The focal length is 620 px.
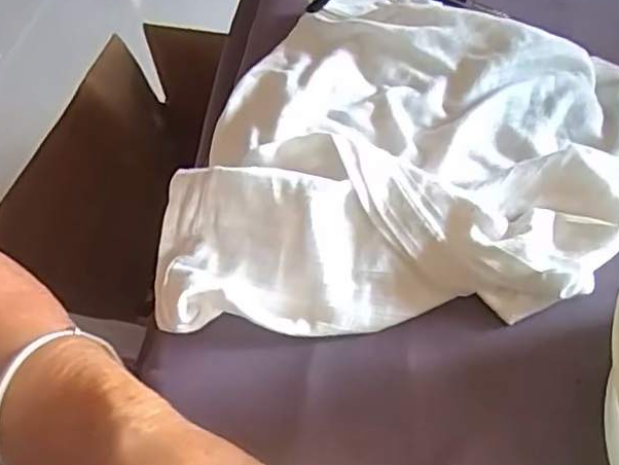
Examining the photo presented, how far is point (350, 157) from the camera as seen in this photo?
0.893ft

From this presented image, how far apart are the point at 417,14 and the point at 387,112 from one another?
2.79 inches

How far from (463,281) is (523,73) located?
113 mm

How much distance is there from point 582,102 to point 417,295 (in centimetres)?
12.4

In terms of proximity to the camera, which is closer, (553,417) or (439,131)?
(553,417)

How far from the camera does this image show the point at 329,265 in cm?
26.7

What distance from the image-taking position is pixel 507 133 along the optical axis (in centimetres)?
28.3

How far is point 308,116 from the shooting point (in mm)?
304

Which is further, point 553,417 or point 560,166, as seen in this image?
point 560,166

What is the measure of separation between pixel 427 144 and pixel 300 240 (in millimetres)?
75

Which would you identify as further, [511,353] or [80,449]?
[511,353]

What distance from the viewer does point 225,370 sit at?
0.266 m

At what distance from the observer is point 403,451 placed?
23.2cm

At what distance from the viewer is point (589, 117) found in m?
0.278

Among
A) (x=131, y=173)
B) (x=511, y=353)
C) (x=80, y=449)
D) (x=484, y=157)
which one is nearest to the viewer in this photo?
(x=80, y=449)

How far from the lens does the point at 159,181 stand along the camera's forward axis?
81.1 cm

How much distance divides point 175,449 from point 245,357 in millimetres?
76

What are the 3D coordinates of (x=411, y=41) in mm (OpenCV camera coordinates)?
(53, -100, 316)

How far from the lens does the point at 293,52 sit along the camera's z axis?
350mm

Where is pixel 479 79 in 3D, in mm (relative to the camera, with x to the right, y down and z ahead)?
(83, -75, 293)

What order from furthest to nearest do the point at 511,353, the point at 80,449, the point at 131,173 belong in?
the point at 131,173
the point at 511,353
the point at 80,449

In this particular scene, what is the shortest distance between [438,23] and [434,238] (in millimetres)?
126

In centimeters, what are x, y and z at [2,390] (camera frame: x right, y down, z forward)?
(-11.1, 5.7, 24.1)
